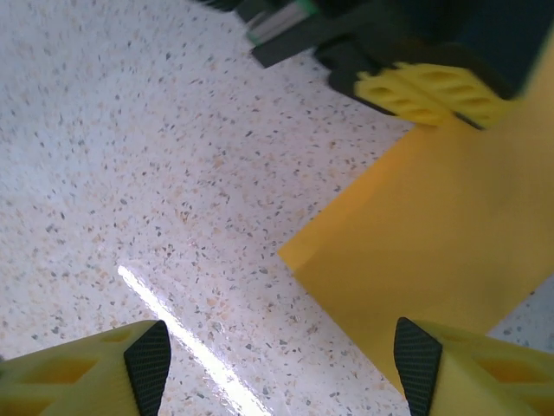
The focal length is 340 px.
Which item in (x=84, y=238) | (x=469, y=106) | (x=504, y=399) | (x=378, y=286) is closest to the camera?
(x=504, y=399)

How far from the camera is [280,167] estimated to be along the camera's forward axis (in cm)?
18.9

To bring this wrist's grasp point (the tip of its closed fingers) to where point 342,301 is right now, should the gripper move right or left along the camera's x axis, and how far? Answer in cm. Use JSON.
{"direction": "right", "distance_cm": 3.1}

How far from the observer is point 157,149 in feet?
0.65

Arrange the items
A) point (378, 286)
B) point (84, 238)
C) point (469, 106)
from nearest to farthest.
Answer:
point (469, 106)
point (378, 286)
point (84, 238)

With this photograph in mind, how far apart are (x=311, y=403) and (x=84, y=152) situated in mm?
191

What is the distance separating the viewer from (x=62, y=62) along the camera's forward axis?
0.21 meters

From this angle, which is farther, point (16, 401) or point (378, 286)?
point (378, 286)

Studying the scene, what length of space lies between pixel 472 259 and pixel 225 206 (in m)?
0.13

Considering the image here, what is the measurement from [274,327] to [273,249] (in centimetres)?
4.0

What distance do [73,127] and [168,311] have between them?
0.417 ft

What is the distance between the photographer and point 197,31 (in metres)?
0.21

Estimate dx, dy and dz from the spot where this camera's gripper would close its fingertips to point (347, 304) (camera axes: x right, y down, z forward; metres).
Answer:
(0.034, 0.012, 0.077)

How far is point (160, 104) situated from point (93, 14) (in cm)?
8.2

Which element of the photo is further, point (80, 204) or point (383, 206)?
point (80, 204)

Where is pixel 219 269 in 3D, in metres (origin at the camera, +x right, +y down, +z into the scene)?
(-0.032, 0.032, 0.184)

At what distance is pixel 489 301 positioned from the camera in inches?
6.35

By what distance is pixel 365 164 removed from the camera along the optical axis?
0.18 m

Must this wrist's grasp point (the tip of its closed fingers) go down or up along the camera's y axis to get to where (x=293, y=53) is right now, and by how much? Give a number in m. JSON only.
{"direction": "up", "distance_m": 0.090}

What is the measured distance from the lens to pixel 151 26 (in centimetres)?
21.2

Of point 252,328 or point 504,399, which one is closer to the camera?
point 504,399

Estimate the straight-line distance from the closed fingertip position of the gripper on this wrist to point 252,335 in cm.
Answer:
9.0

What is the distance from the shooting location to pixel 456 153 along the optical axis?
17.3 centimetres

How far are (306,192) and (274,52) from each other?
8.0 centimetres

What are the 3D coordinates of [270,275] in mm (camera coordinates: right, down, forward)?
(-4, 34, 180)

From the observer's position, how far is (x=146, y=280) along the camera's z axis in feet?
0.61

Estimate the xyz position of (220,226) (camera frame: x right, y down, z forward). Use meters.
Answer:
(-0.032, 0.008, 0.187)
